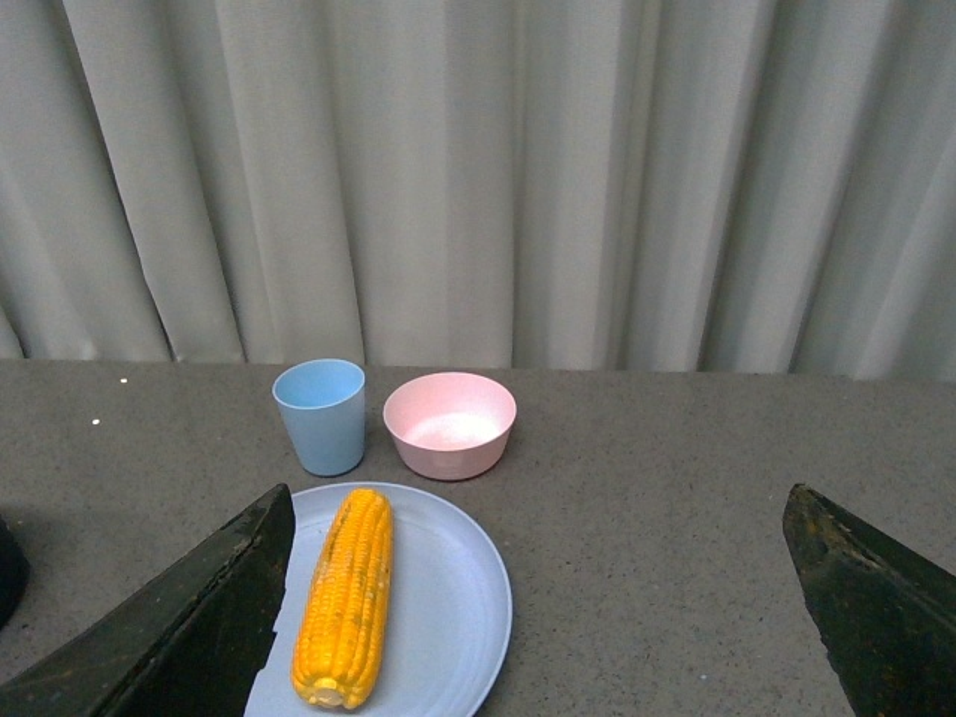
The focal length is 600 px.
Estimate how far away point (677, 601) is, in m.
0.41
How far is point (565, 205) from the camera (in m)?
0.60
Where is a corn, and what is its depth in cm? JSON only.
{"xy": [348, 598], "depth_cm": 35.4}
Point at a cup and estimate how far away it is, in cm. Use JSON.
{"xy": [321, 416], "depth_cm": 48.3}
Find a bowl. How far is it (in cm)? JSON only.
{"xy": [450, 423], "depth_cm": 58.4}
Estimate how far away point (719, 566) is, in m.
0.43
